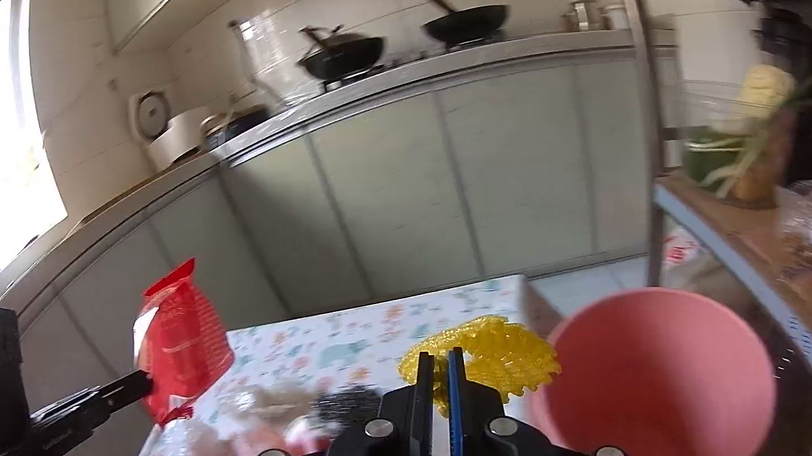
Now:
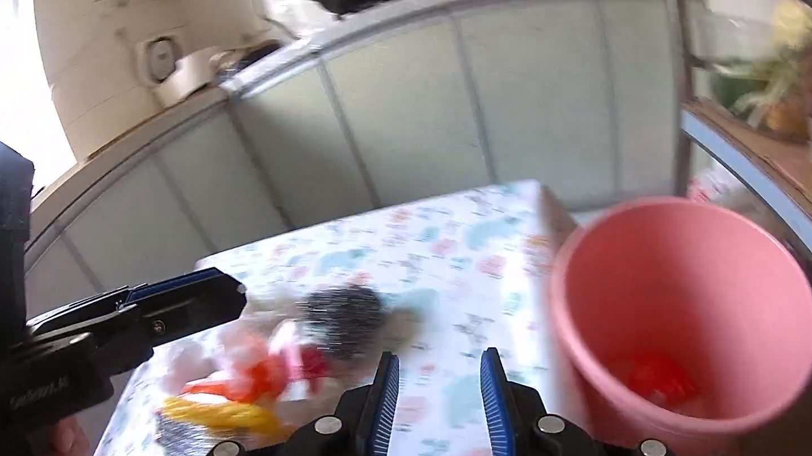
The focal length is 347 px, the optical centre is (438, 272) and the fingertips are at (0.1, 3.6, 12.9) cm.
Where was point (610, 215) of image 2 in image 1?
[586, 307]
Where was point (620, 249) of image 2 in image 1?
[595, 336]
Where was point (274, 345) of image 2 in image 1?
[291, 436]
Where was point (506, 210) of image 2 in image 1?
[490, 308]
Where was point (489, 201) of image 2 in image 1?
[475, 298]
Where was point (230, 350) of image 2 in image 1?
[248, 438]
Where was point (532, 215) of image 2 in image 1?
[514, 312]
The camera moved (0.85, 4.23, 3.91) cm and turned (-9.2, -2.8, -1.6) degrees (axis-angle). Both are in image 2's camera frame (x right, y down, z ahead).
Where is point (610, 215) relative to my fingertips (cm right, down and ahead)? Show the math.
In image 1: (586, 307)
Lens distortion: too large to triangulate
Estimated depth ≈ 27.4 cm
Right of the camera ≈ 15.0 cm
Down from the camera ≈ -5.0 cm
Offset = (right, down, depth) − fingertips = (15.0, -5.0, 27.4) − (0.1, 3.6, 12.9) = (14.9, -8.6, 14.5) cm
If I closed now, would that point be between the fingertips? no
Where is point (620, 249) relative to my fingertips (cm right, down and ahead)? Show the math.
In image 1: (595, 336)
Lens distortion: too large to triangulate
Estimated depth ≈ 29.0 cm
Right of the camera ≈ 17.0 cm
Down from the camera ≈ -2.2 cm
Offset = (right, down, depth) − fingertips = (17.0, -2.2, 29.0) − (0.1, 3.6, 12.9) = (16.9, -5.8, 16.1) cm
If I closed now, would that point be between the fingertips? no
